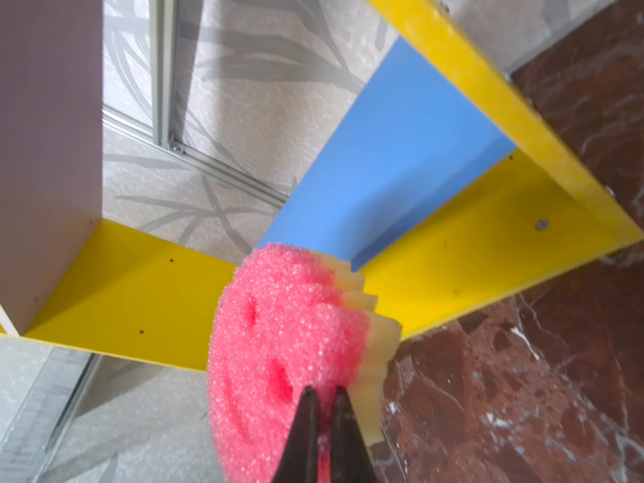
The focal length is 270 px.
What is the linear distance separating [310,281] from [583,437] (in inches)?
8.20

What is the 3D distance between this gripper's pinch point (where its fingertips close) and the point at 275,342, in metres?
0.026

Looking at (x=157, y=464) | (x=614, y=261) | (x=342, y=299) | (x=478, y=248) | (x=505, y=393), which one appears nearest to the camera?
(x=342, y=299)

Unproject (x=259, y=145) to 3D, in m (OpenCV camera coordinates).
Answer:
(-0.137, -0.197, 0.597)

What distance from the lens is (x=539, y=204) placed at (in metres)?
0.232

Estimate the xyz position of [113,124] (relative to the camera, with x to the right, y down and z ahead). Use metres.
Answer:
(-0.457, -0.239, 0.596)

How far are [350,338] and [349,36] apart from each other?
0.402 meters

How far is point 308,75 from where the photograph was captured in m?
0.431

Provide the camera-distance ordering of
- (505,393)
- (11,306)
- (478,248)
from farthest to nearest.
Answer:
(11,306)
(478,248)
(505,393)

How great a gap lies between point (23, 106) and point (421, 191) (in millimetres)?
314

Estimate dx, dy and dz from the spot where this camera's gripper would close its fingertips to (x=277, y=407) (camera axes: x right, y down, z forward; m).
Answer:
(-0.015, 0.006, 0.006)

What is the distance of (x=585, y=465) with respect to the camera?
0.548ft

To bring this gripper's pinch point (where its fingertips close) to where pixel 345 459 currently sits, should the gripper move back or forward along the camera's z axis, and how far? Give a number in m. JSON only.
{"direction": "back", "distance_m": 0.031}

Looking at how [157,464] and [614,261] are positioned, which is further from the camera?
[157,464]

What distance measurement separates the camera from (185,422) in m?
0.565

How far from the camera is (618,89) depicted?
0.222 meters

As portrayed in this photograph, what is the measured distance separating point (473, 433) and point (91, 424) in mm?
635

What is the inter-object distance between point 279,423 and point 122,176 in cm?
68.8

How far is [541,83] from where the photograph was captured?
0.281 m

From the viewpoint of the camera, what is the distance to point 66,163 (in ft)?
1.010

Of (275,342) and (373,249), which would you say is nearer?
(275,342)

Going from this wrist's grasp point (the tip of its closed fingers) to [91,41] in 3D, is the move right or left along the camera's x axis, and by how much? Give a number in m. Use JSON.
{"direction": "left", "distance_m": 0.228}

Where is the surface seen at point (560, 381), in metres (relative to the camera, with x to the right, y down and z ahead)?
(0.167, 0.092, 0.191)

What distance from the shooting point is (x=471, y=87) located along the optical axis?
0.372ft

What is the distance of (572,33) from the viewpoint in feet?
0.893

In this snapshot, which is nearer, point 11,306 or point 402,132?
point 402,132

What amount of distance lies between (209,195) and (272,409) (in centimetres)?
66.3
